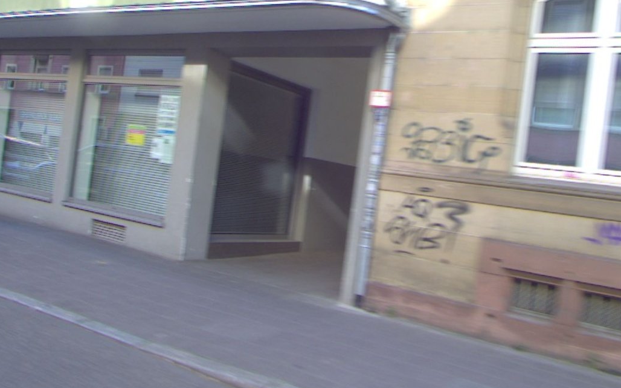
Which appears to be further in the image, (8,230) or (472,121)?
(8,230)

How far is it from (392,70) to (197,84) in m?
3.21

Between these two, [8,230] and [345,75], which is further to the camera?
[345,75]

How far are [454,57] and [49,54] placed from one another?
788cm

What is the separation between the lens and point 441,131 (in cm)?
676

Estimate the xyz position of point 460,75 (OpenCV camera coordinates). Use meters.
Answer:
(1.70, -1.30, 6.67)

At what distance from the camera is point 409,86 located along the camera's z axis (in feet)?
23.1

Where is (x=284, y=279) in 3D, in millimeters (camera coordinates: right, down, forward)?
(-360, 1152, 8444)

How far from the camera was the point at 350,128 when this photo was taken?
40.5ft

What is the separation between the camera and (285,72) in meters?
10.4

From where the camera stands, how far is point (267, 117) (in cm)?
1545

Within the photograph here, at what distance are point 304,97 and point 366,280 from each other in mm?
5162

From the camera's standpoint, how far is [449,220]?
659 centimetres

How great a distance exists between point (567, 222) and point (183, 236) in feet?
17.8

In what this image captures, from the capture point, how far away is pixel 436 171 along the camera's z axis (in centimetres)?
674

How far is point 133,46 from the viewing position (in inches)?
385

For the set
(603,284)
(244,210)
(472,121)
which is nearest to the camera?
(603,284)

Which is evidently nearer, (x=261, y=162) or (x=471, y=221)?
(x=471, y=221)

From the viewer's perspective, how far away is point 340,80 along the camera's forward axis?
11904 mm

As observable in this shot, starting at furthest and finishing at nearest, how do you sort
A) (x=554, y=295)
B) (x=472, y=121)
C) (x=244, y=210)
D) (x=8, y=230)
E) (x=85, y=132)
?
1. (x=244, y=210)
2. (x=85, y=132)
3. (x=8, y=230)
4. (x=472, y=121)
5. (x=554, y=295)

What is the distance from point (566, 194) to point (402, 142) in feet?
6.51

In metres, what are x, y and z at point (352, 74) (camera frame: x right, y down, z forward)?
(0.88, -2.36, 12.18)

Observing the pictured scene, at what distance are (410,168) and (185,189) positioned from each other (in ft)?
12.0
